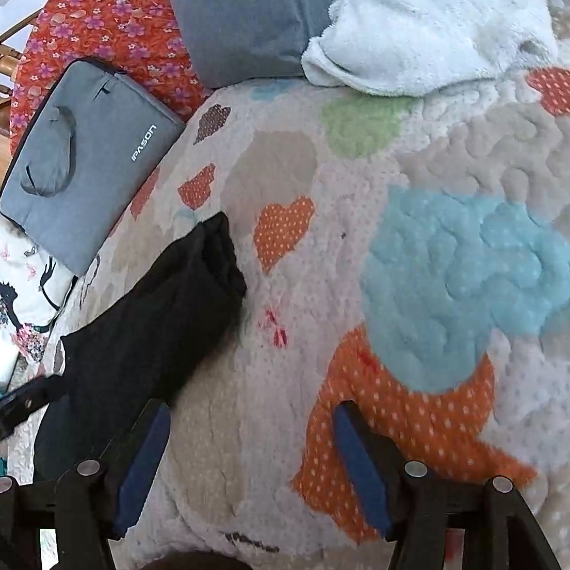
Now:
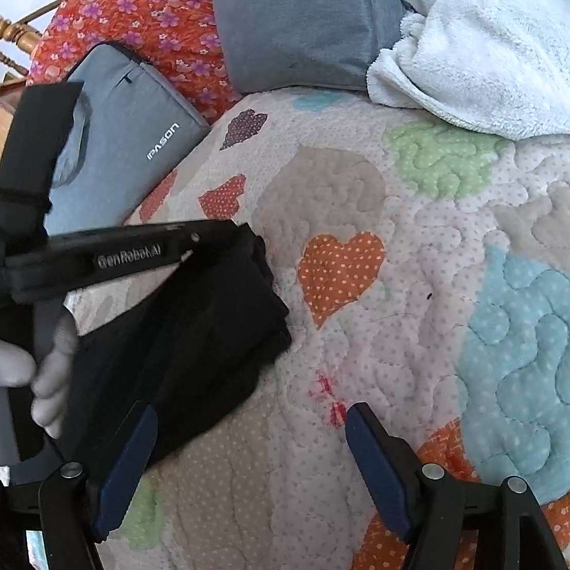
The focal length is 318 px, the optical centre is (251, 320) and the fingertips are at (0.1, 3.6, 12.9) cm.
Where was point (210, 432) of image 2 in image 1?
[193, 373]
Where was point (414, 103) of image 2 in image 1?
[339, 81]
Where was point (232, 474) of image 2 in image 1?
[210, 402]
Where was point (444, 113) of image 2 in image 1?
[359, 86]
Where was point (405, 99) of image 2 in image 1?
[332, 78]
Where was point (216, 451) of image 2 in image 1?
[198, 387]
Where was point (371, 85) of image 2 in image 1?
[306, 70]
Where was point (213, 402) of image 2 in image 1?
[192, 352]
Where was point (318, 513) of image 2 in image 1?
[271, 420]
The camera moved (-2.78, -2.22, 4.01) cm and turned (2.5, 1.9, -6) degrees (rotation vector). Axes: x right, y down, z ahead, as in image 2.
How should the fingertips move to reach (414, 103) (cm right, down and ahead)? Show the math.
Match in image 1: (339, 81)
Lens distortion: too large to triangulate
Depth by eye ~ 16.4 cm
Right of the camera ~ 11.6 cm
Down from the camera ~ -15.4 cm
From the fingertips = (right, down, depth) - fingertips = (11.6, -15.4, 16.4) - (0.1, 3.6, 12.9) = (11.5, -19.0, 3.5) cm
Would closing now pinch that exact spot? no
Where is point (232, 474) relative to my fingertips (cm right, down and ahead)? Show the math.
Match in image 1: (210, 402)
Lens distortion: too large to triangulate
Depth by eye ~ 14.7 cm
Right of the camera ~ -0.9 cm
Down from the camera ~ 7.7 cm
From the fingertips = (right, down, depth) - fingertips = (-0.9, 7.7, 14.7) - (0.1, 3.6, 12.9) = (-1.0, 4.1, 1.8) cm
Would closing now pinch that exact spot? no
